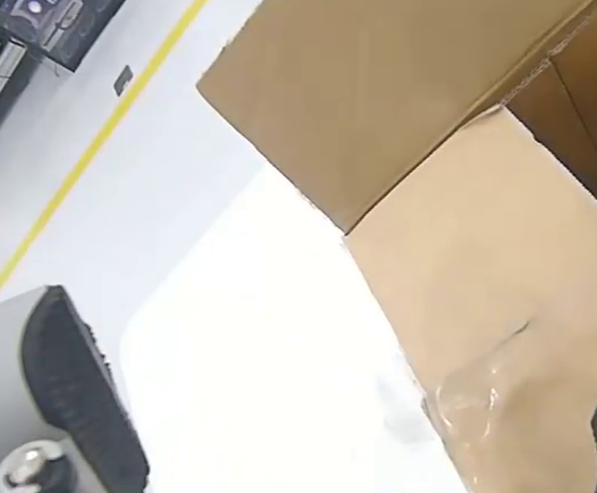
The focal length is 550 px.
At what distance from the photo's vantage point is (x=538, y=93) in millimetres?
315

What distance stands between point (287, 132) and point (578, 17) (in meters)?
0.173

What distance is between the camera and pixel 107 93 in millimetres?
2581

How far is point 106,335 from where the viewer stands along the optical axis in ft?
6.474

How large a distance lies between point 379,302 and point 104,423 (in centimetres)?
21.3

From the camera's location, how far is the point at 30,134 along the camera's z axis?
9.881 feet

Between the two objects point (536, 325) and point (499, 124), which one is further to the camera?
point (499, 124)

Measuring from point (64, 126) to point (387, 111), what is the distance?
2754mm

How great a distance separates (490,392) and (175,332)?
52.9 centimetres

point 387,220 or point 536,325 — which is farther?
point 387,220

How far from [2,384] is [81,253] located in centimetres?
234.1

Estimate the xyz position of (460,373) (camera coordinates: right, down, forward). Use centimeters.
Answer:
(7.6, 5.9, 24.4)

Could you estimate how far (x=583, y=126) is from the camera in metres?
0.338

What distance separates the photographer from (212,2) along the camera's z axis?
222.4 cm

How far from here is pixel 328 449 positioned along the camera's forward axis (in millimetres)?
489

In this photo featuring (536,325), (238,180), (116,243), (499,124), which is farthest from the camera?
(116,243)

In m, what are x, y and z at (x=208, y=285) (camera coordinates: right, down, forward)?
(-0.110, 0.049, 0.681)

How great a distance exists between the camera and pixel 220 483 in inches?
22.23

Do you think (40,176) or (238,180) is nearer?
(238,180)

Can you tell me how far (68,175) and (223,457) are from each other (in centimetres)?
228.0

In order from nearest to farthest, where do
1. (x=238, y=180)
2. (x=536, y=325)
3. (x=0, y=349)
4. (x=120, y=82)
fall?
(x=0, y=349), (x=536, y=325), (x=238, y=180), (x=120, y=82)

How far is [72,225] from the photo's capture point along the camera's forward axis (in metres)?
2.407

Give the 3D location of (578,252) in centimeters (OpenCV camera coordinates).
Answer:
(12.6, 0.2, 23.4)
